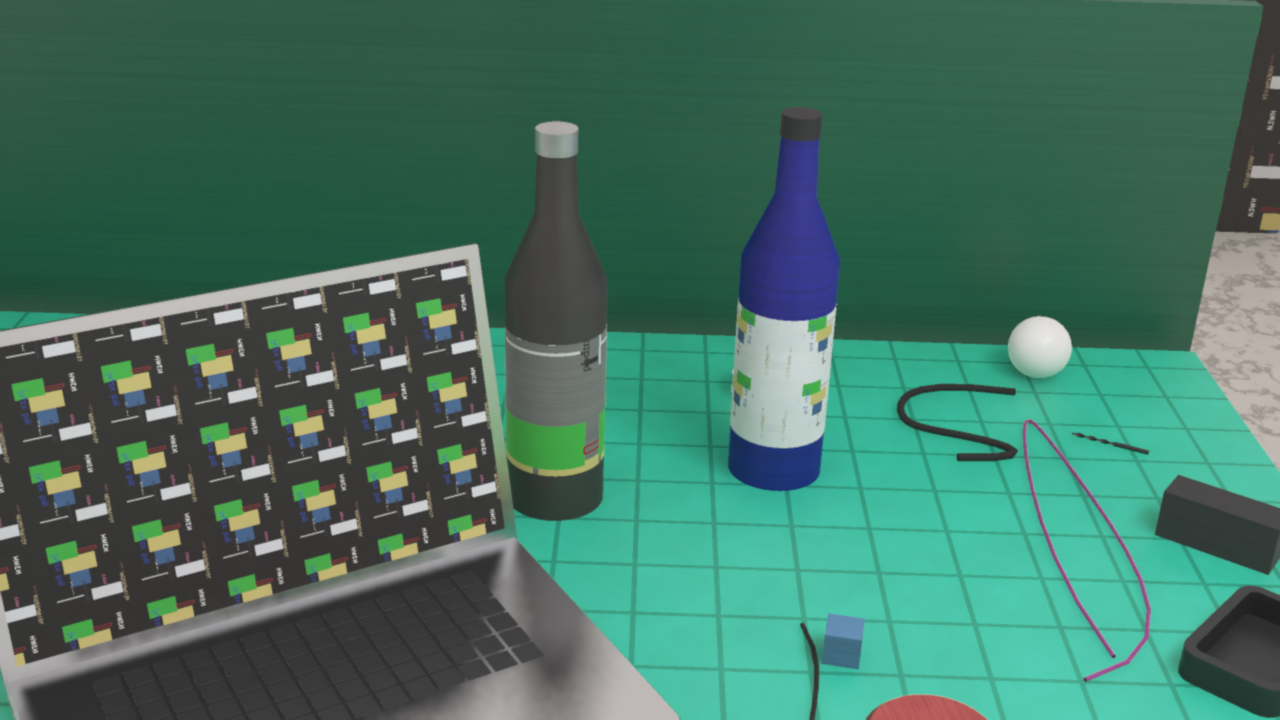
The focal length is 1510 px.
Which one is less deep in the scene, the bottle at pixel (785, 323) or point (1010, 85)? Answer in JSON.
=> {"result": "bottle at pixel (785, 323)"}
How far would I have to move to get from point (309, 447) to the bottle at pixel (785, 323) in a straight line? Measure in centimeters. Answer in JSON.
=> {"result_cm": 36.5}
Between the tray at pixel (1238, 652) and point (1062, 317), which is nearer the lens? Answer in JSON.
=> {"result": "tray at pixel (1238, 652)"}
How far off is the tray at pixel (1238, 652) from point (329, 509)? Measure in centimeters. Answer in JSON.
=> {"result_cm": 63.0}
is the camera less than 50 centimetres away from point (1142, 596)
Answer in JSON.
=> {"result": false}
Roughly how far is point (1142, 596) from point (1140, 570) in the actual scene? Measure in centimeters. Answer in JSON.
=> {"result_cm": 3.4}
